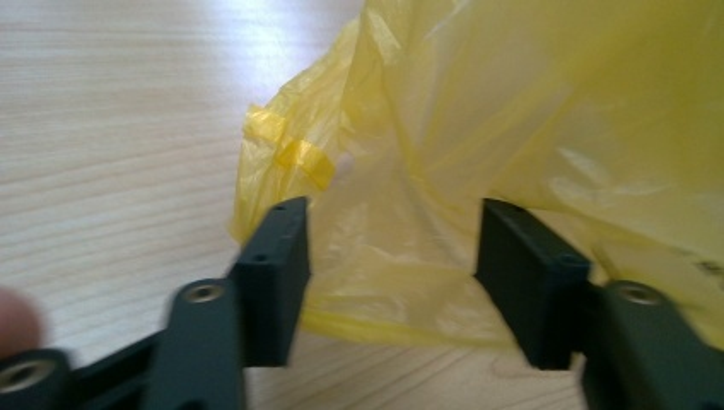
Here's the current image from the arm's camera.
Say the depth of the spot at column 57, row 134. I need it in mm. 152 mm, roughly.
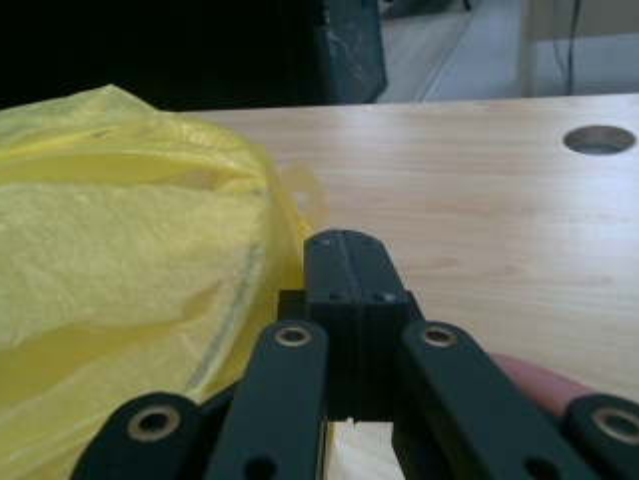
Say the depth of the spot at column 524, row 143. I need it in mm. 379 mm, roughly.
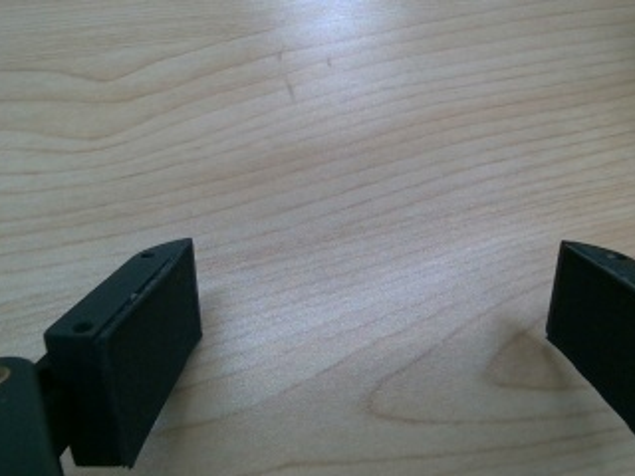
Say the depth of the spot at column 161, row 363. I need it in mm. 76 mm, roughly.
